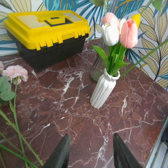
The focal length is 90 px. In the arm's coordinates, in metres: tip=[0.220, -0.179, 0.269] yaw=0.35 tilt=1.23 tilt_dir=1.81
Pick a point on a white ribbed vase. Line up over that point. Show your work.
White ribbed vase: at (102, 90)
Where the gripper would land: (66, 163)
Error right in the image ~ 0.079 m
Error up in the image ~ 0.176 m
Image right, in the arm's axes = (cos(yaw), sin(yaw)) = (cos(0.35), sin(0.35)) = (0.939, 0.343)
Image up, in the arm's axes = (-sin(yaw), cos(yaw)) = (-0.343, 0.939)
Move = error right * image right + error up * image up = 0.079 * (0.939, 0.343) + 0.176 * (-0.343, 0.939) = (0.014, 0.192) m
Goal = tip + move = (0.220, -0.179) + (0.014, 0.192) = (0.234, 0.013) m
Distance to move = sqrt(0.014**2 + 0.192**2) = 0.193 m
Lined up before the move (within 0.02 m)? 0.193 >= 0.02, so no
